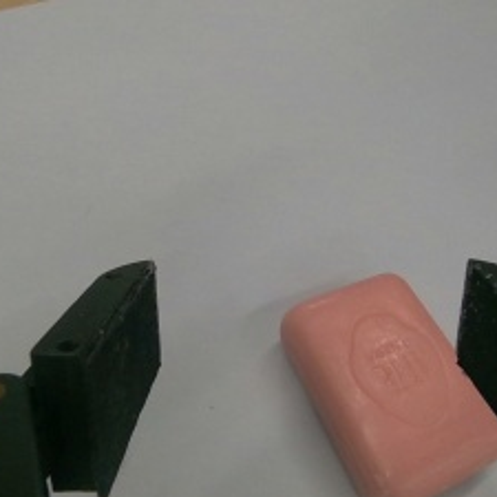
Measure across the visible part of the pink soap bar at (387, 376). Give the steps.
Real size ~ 7.6 cm
Opposite edges: (340, 287), (446, 489)
Apparent size = sqrt((446 - 340)**2 + (489 - 287)**2) = 228 px
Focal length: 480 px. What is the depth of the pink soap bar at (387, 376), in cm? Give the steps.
Distance from the camera = focal length * real size / apparent size = 480 * 7.6 / 228 = 16.0 cm
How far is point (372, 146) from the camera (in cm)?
27.2
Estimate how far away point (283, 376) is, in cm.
18.9
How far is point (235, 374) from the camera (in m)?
0.188
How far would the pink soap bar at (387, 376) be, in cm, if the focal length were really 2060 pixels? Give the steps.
Distance from the camera = focal length * real size / apparent size = 2060 * 7.6 / 228 = 68.7 cm
